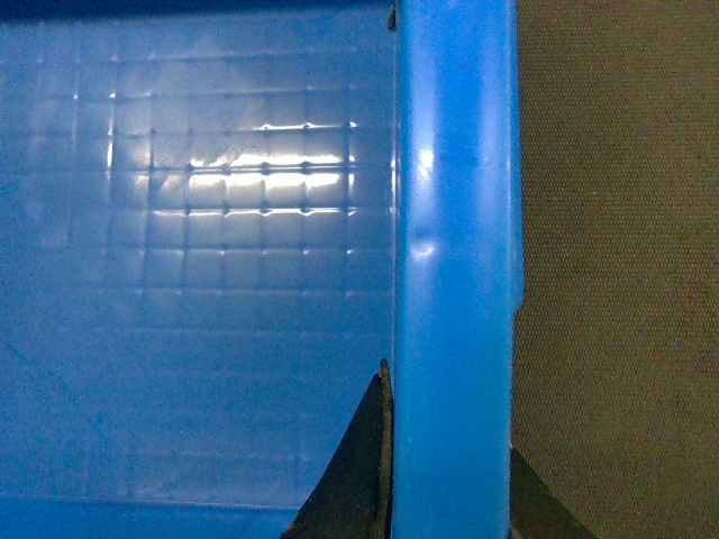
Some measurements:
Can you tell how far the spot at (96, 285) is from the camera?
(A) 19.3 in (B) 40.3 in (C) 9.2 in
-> C
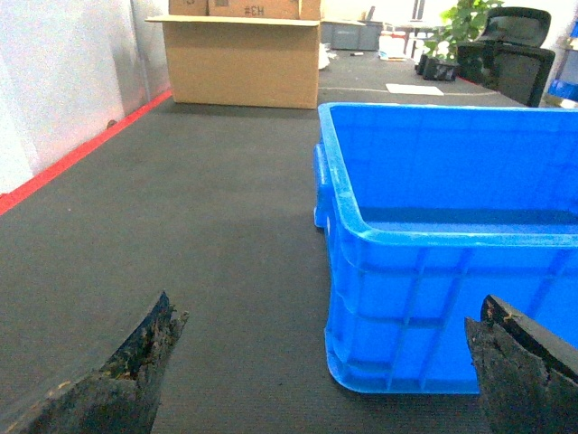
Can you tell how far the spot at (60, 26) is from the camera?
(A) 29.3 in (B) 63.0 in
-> A
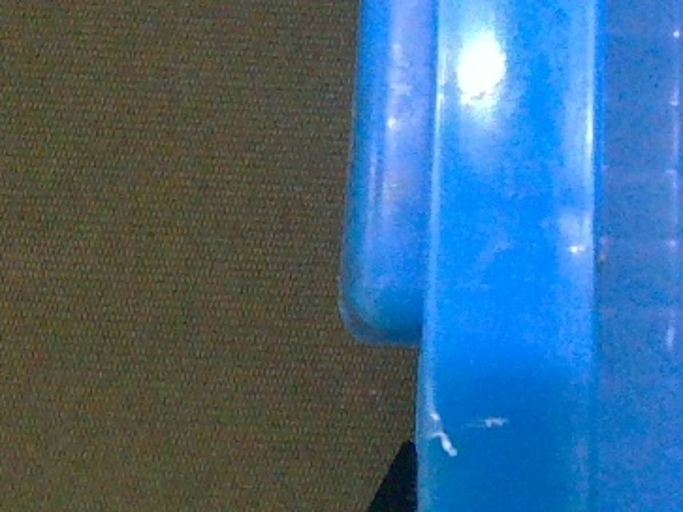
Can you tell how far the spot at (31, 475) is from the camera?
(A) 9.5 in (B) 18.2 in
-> A
